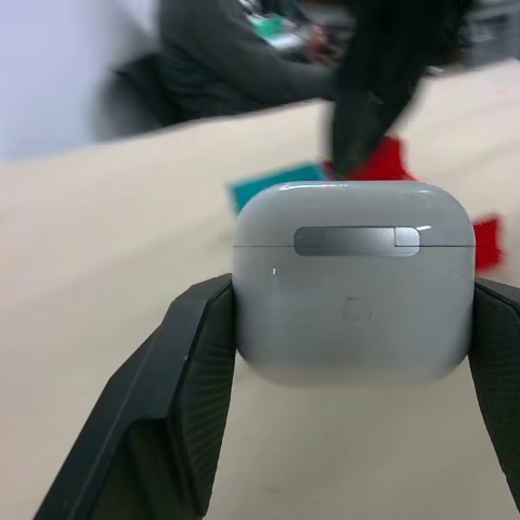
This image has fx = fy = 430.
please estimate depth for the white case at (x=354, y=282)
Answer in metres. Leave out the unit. 0.089
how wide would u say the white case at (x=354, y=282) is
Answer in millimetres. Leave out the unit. 51
